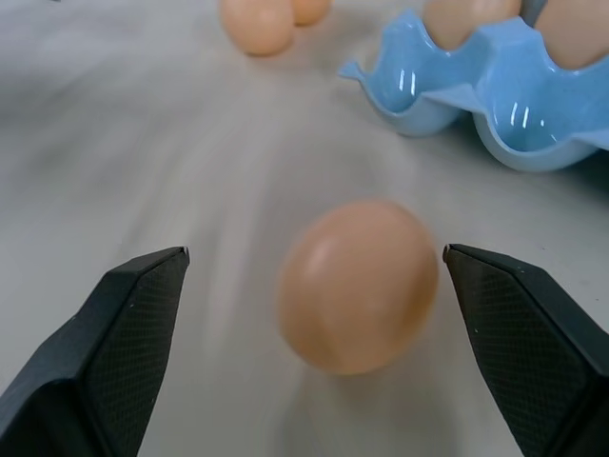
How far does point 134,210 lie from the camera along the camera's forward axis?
0.528 ft

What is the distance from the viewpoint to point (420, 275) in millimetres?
94

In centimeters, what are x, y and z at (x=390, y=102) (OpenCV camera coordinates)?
(4.1, -5.6, 16.7)

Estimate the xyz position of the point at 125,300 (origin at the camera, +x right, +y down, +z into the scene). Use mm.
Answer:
(-32, 13, 68)

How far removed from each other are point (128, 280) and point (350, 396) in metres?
0.06

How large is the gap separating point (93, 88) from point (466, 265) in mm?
244

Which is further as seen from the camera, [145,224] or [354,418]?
[145,224]

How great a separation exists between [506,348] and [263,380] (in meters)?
0.06

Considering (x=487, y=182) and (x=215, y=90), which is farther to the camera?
(x=215, y=90)

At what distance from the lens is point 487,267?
81 millimetres

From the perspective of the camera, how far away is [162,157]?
0.18 m

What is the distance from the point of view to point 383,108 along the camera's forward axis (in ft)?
0.53

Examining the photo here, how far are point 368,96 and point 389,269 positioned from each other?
0.10 m

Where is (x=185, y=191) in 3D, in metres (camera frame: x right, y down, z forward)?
(-0.050, -0.016, 0.163)

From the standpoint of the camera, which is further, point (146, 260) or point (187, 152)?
point (187, 152)

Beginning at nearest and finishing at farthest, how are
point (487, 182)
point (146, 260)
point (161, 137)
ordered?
point (146, 260) → point (487, 182) → point (161, 137)

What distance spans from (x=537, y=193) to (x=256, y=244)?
104mm

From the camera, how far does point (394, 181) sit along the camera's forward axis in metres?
0.15

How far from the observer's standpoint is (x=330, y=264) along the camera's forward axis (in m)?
0.09

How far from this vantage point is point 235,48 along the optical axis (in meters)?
0.24

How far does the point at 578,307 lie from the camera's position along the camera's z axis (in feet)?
0.22

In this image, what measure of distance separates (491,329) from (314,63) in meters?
0.18

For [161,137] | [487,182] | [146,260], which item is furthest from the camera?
[161,137]
